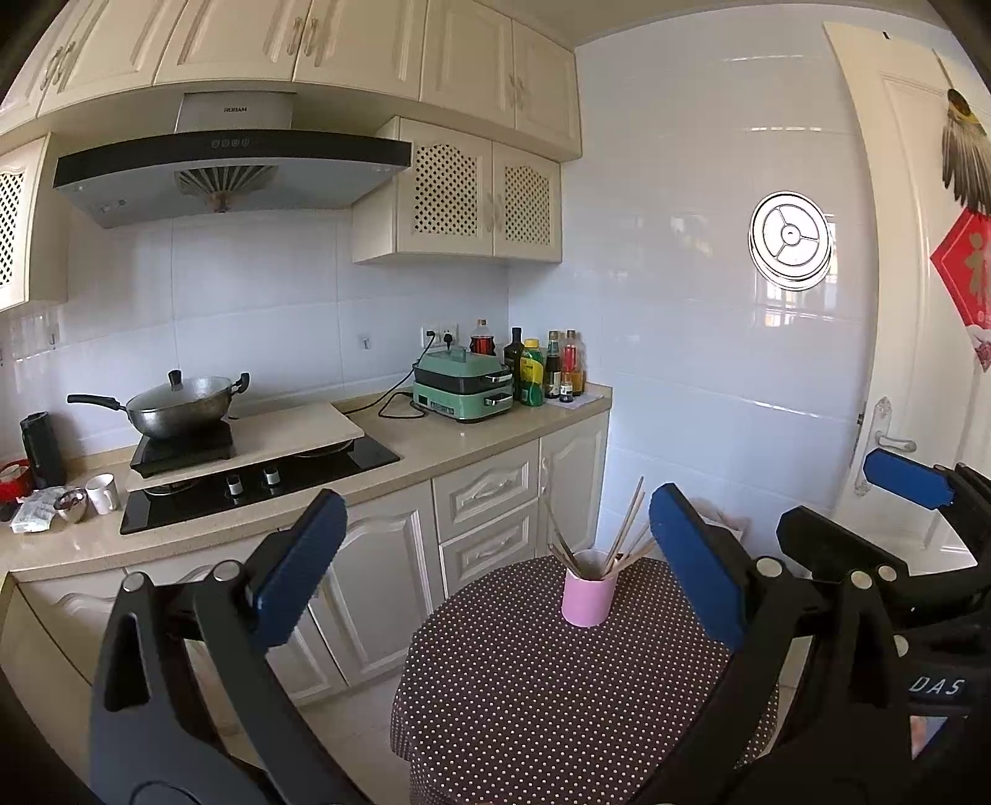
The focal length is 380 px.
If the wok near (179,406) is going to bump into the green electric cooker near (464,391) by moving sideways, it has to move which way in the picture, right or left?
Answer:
right
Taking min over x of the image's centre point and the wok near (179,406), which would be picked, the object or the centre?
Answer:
the object
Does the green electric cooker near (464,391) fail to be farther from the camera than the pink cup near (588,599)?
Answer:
no
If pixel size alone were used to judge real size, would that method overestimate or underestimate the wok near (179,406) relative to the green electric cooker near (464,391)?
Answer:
overestimate
